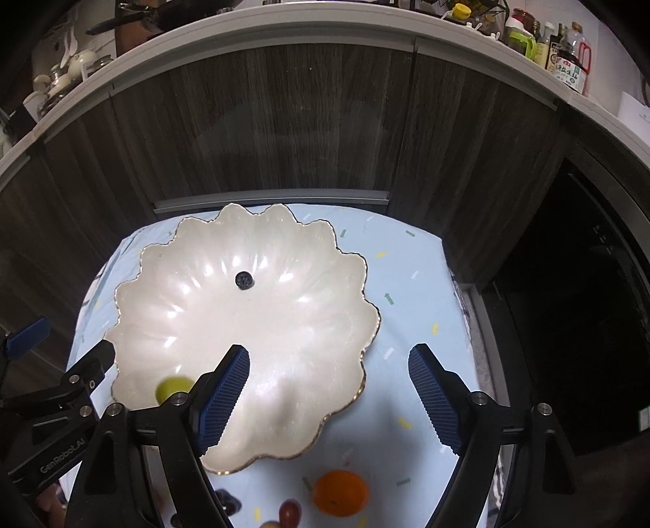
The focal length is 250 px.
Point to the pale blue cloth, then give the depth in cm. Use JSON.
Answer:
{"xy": [414, 293], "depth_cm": 29.6}

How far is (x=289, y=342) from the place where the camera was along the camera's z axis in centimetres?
25.9

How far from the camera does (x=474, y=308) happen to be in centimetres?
82.2

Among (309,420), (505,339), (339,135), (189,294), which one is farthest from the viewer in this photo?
(505,339)

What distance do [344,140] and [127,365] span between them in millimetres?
485

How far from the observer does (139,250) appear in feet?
1.10

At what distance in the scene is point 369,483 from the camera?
0.17 m

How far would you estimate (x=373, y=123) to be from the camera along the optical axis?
389 millimetres

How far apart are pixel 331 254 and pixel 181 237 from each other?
0.625ft

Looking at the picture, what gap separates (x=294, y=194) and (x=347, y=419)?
44.3cm

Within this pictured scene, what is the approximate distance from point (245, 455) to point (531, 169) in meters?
0.73

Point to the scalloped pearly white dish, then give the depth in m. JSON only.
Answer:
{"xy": [284, 325], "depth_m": 0.271}

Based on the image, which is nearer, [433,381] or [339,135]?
[433,381]

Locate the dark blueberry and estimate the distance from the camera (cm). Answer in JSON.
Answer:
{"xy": [244, 280], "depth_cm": 29.4}

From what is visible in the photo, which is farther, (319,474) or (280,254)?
(280,254)

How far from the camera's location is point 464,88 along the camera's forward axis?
30.4cm

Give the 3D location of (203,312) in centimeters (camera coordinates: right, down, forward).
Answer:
(-15.2, 3.9, 27.6)

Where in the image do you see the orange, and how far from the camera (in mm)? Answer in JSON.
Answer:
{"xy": [340, 492], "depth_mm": 145}

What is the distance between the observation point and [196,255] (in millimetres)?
288

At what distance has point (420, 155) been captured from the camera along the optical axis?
0.44 meters

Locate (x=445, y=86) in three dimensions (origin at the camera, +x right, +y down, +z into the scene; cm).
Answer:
(20.7, -34.3, 31.0)
